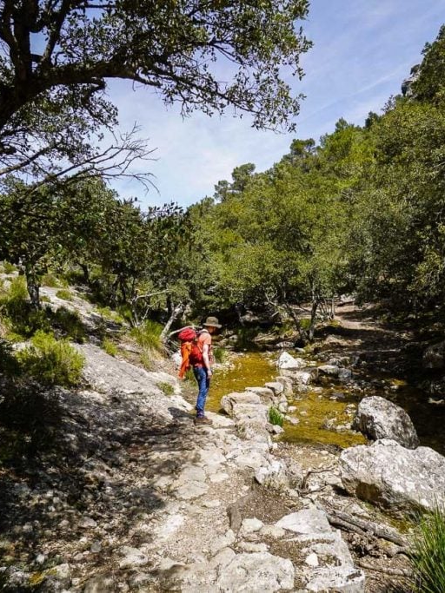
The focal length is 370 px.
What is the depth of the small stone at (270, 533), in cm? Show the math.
Endpoints: (259, 531), (285, 532)
Actual size ≈ 36.7 cm
Size in the image = √((285 - 259)² + (532 - 531)²) = 26 px
Depth = focal length · actual size / size in the image = 370 · 36.7 / 26 = 522.3 cm
